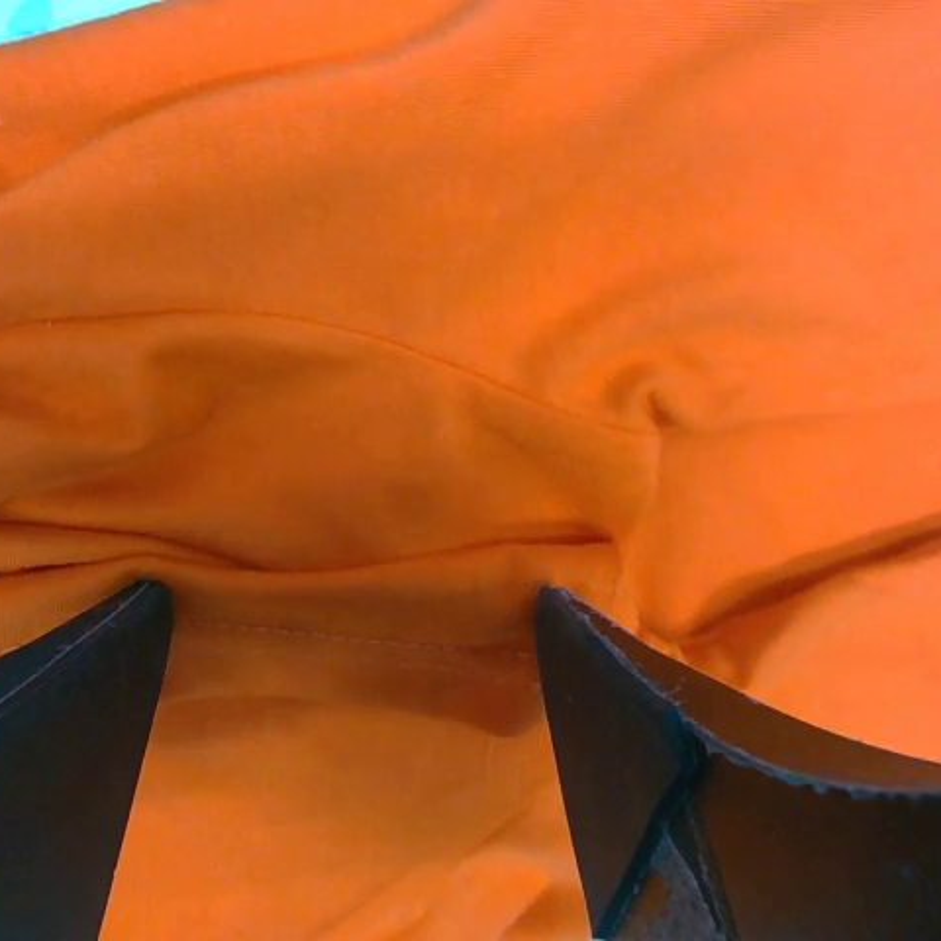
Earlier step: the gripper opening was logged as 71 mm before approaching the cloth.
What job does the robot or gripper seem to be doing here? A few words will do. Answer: Handling a piece of cloth
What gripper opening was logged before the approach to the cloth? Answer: The gripper opening was logged as 71 mm.
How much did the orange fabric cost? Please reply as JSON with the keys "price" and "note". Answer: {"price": null, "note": "The photo can't show what the fabric cost."}
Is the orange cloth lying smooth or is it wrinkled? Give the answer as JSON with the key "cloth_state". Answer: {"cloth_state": "wrinkled"}
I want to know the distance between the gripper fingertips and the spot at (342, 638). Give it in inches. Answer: about 0.4 inches
